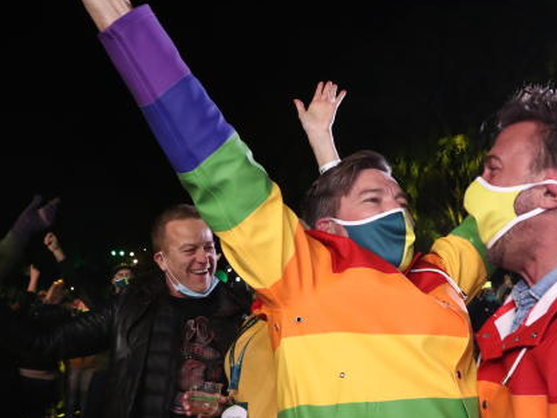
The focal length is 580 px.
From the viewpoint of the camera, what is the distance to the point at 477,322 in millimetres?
8379

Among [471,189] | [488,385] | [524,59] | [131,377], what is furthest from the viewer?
[524,59]

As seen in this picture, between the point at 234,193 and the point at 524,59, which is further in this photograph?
the point at 524,59

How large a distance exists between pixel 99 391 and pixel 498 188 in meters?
2.62

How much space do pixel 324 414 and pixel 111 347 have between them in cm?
211

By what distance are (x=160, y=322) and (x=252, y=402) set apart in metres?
0.87

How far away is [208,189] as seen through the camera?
1501 mm

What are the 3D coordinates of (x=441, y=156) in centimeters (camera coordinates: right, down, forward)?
(458, -147, 1592)

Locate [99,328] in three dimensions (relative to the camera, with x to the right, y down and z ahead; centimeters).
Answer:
(-100, 69, 348)

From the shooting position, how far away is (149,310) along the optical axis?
11.0 feet

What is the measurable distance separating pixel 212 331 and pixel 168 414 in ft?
1.64

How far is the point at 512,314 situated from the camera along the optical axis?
65.1 inches

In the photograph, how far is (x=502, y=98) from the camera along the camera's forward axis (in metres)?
15.0

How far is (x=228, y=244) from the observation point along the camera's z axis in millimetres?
1553

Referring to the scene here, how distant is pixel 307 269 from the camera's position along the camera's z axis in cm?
158

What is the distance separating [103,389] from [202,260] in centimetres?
87

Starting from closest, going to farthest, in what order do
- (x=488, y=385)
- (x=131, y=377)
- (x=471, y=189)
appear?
(x=488, y=385) < (x=471, y=189) < (x=131, y=377)

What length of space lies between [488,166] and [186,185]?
910 millimetres

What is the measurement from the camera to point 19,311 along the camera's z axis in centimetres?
329

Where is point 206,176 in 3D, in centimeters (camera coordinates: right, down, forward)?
(-17, -8, 149)

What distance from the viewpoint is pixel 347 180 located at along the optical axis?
6.67 feet

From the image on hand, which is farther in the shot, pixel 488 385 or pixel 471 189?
pixel 471 189

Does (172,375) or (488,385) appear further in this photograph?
(172,375)
